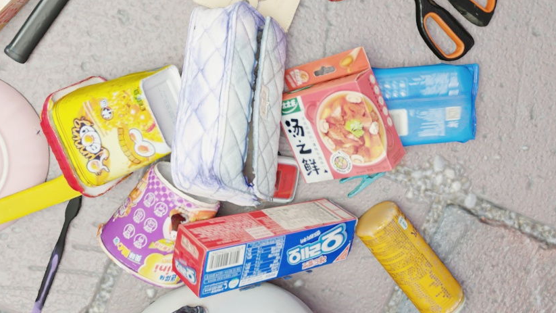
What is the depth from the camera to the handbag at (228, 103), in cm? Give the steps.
Opposite edges: (237, 2), (220, 201)
Real span across the view ≈ 20.2 cm
Span in the image = √((237 - 220)² + (201 - 2)²) = 200 px
Focal length ≈ 620 px
Depth = focal length × real span / span in the image = 620 × 20.2 / 200 = 62.6 cm
